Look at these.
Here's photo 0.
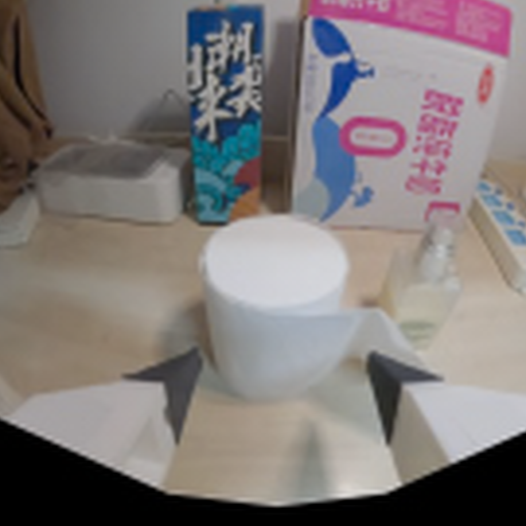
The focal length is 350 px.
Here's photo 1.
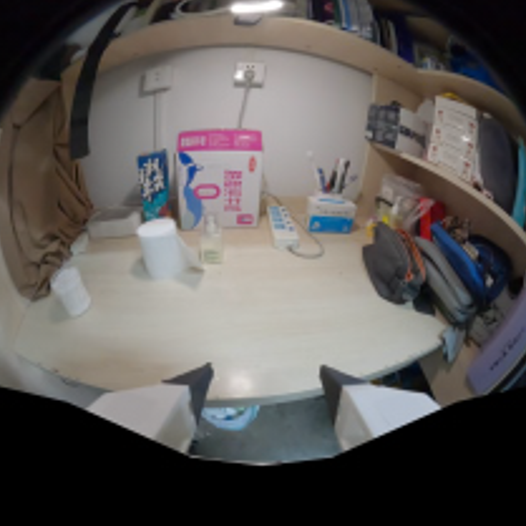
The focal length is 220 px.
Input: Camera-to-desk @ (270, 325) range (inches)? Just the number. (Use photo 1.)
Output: 14.2
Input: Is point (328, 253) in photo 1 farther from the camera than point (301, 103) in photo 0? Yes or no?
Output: Yes
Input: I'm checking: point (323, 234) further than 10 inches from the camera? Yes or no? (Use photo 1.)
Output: Yes
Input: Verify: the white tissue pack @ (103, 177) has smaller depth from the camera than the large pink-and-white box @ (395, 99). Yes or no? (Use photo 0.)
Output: No
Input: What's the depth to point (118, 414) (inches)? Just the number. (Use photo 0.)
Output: 3.5
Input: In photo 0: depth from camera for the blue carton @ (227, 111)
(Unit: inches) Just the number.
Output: 11.5
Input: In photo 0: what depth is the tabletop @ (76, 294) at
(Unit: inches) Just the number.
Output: 11.5
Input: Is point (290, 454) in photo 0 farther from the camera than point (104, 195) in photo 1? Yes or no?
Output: No
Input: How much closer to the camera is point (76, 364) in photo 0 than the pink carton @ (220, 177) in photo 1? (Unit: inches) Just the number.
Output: 11.5
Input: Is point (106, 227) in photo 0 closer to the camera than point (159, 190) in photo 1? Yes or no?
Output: Yes
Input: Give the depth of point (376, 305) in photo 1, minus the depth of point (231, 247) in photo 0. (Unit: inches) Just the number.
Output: 8.7
